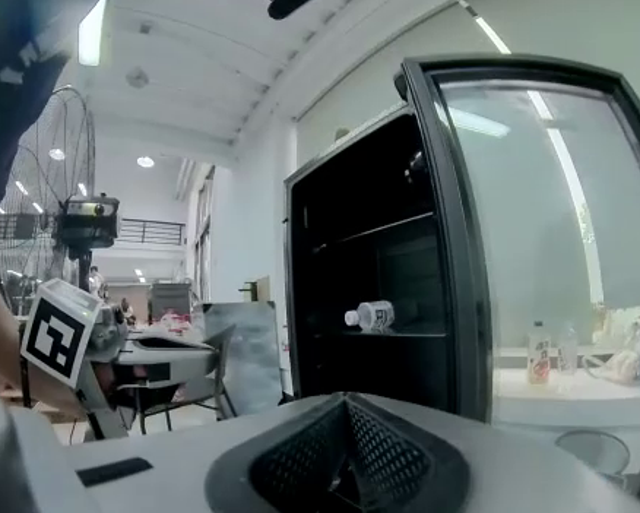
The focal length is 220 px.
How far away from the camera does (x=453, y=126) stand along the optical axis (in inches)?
8.95

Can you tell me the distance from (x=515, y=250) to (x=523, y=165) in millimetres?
114

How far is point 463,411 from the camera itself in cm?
15.7

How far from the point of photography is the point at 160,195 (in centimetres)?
733.0

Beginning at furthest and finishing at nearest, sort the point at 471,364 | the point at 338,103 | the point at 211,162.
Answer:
1. the point at 211,162
2. the point at 338,103
3. the point at 471,364

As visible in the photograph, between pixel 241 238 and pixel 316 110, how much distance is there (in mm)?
1533

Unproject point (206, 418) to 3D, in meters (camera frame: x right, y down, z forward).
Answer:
(-0.882, 1.158, 1.303)

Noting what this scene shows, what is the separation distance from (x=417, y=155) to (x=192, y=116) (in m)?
3.132

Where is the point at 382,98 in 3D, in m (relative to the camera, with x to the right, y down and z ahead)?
(0.398, -1.117, 1.369)

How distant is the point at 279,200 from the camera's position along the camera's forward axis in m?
1.954

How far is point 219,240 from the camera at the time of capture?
3247mm

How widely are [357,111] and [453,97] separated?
157.8cm

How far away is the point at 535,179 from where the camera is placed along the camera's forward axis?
20.5cm

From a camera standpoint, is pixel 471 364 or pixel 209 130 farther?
pixel 209 130

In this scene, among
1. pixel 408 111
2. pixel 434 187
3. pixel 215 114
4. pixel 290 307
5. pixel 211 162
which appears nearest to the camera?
pixel 434 187

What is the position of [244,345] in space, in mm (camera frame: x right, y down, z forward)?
(-551, 620, 1471)

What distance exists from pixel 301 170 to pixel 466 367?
51.2 cm

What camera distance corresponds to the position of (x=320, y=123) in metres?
1.915

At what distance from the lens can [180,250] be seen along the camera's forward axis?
7.635 m

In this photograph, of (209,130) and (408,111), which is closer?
(408,111)

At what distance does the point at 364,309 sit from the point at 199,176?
7.863m

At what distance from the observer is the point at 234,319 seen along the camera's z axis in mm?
1477

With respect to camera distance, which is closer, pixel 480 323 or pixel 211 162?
pixel 480 323
